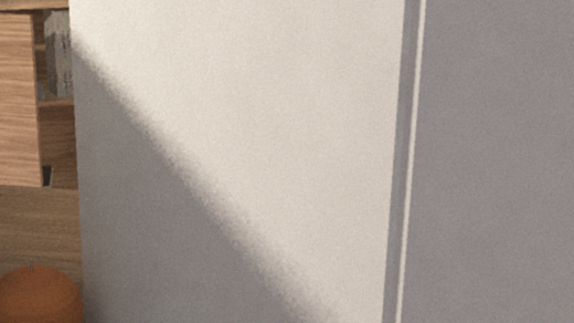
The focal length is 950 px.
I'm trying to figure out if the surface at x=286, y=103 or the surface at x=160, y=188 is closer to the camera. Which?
The surface at x=286, y=103.
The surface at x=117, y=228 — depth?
63.5cm.
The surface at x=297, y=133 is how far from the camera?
39.7cm.
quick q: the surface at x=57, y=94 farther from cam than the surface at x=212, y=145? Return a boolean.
True
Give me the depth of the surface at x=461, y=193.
35.2cm.
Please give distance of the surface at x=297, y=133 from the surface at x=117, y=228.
27.1cm.
